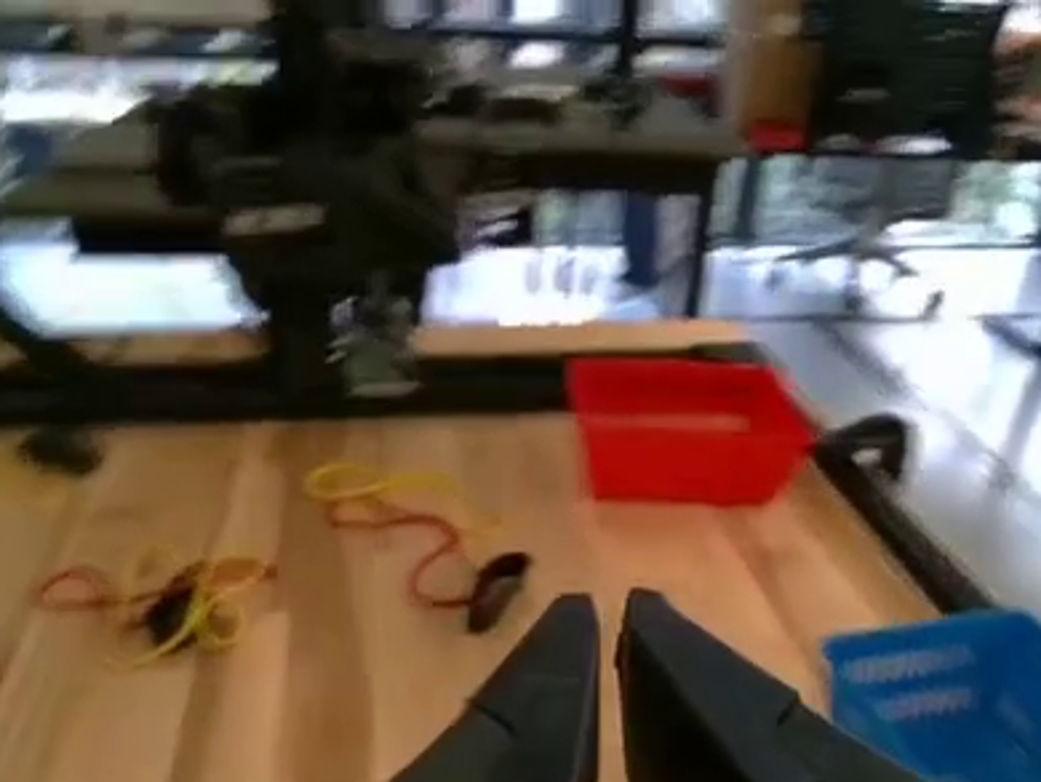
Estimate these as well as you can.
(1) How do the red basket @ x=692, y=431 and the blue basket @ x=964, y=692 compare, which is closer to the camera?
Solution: blue basket
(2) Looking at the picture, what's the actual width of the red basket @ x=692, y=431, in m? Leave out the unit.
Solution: 0.147
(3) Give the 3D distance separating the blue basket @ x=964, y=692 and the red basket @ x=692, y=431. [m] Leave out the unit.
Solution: 0.215
